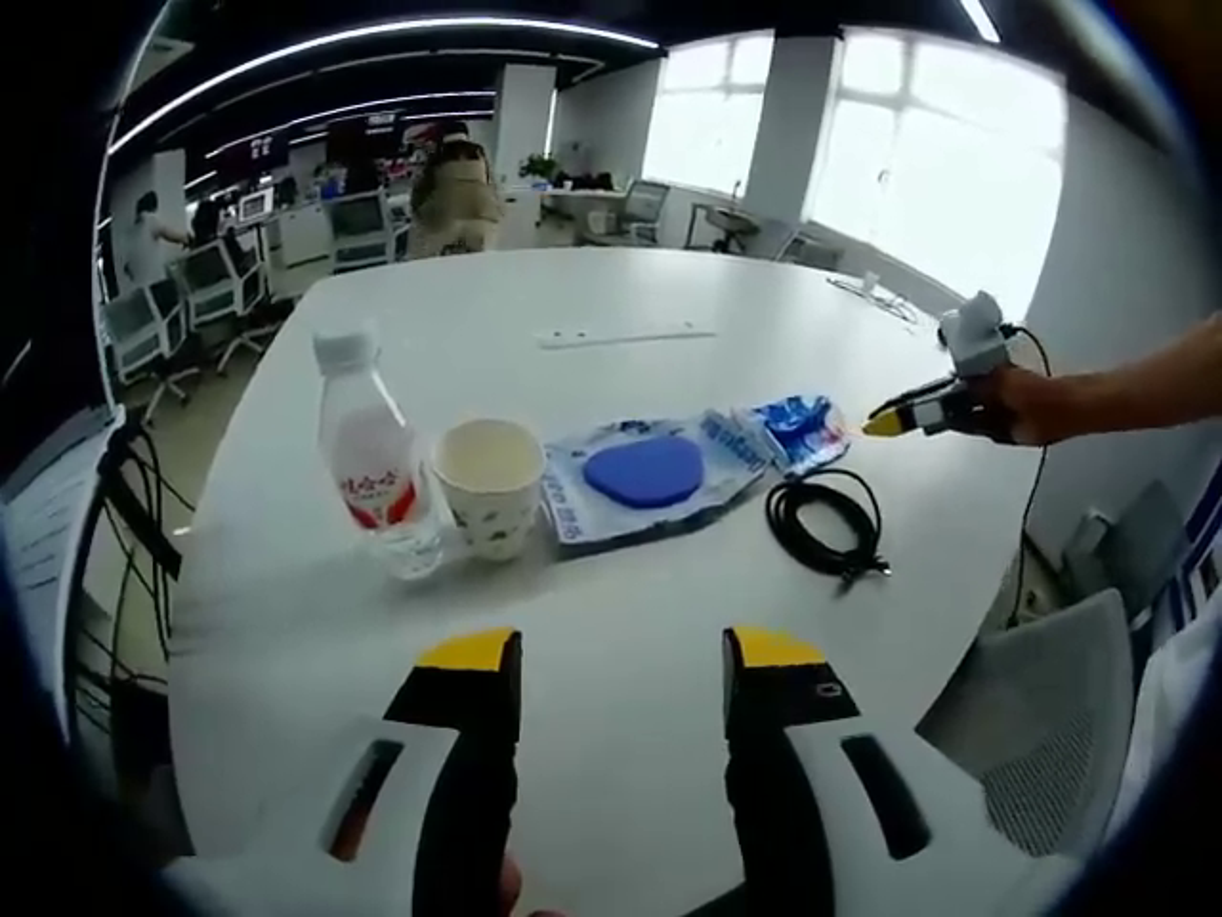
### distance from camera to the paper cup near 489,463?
about 25.5 cm

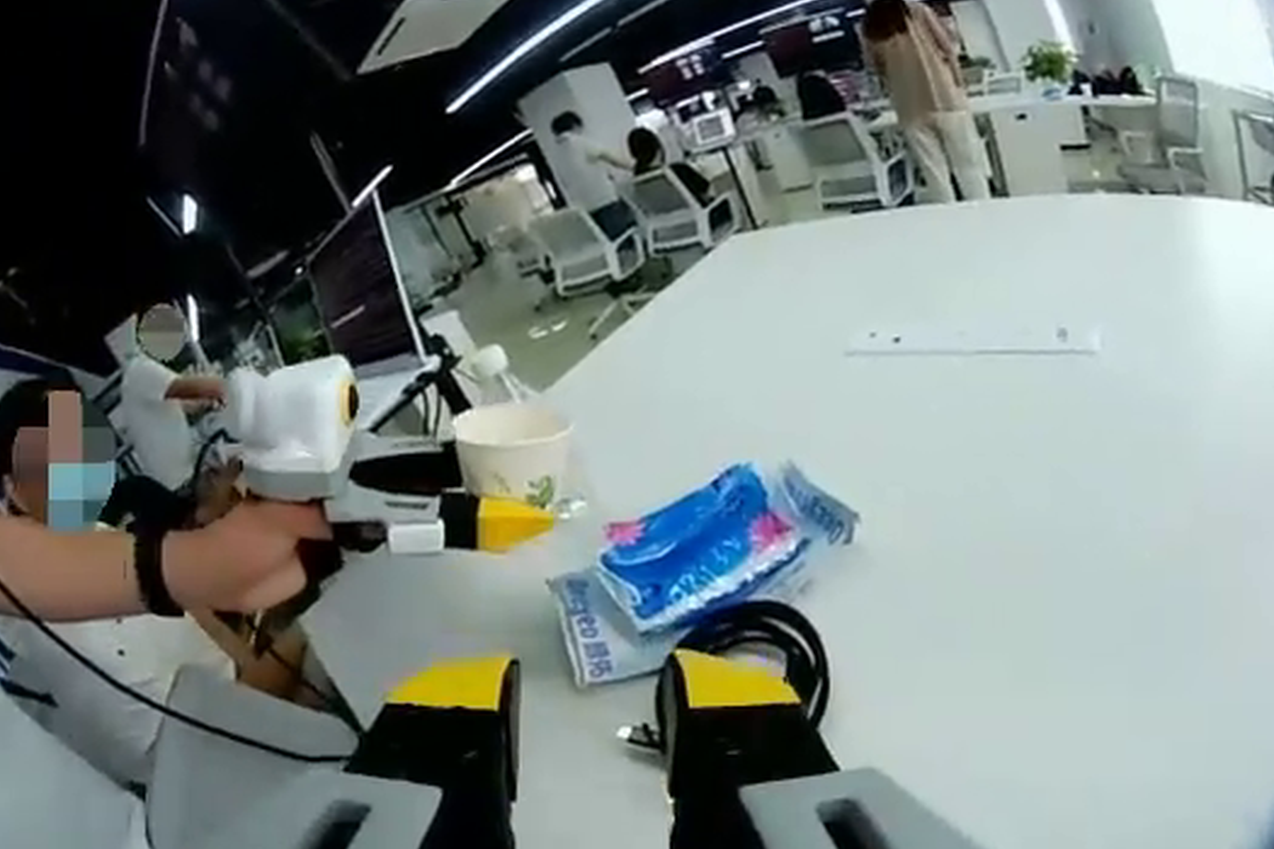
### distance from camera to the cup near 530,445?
about 27.7 cm

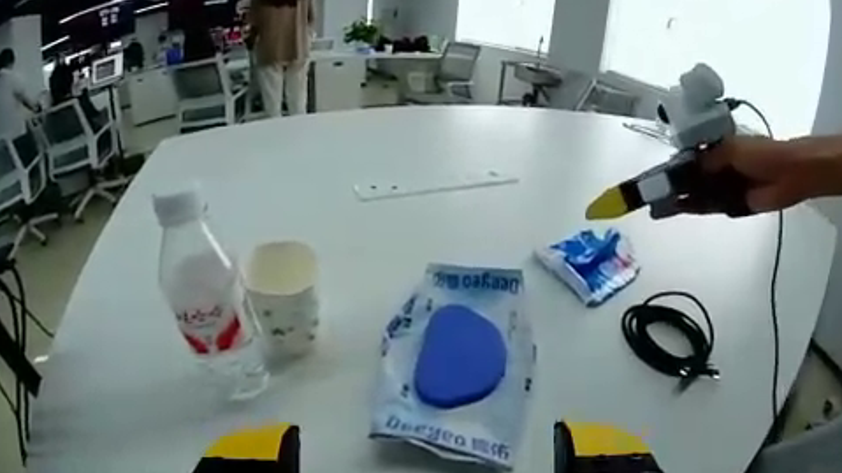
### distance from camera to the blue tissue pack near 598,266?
about 42.7 cm

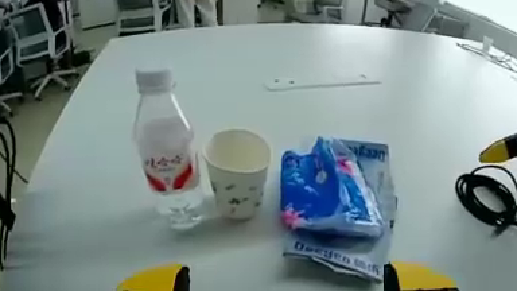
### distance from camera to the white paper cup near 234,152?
about 29.9 cm

